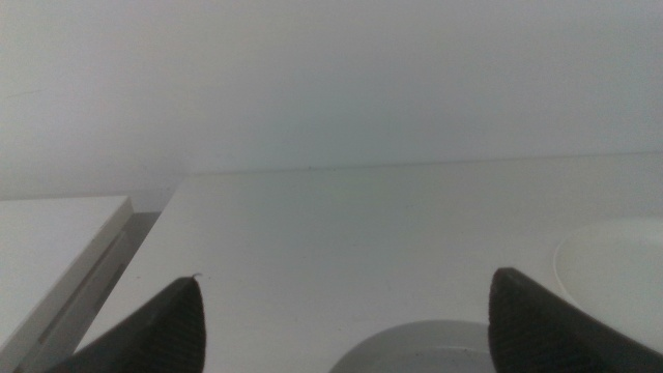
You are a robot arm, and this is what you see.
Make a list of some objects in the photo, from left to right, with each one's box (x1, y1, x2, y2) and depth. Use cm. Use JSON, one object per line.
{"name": "gray plate", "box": [330, 320, 495, 373], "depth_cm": 34.2}
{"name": "white plate", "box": [554, 219, 663, 352], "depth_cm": 41.1}

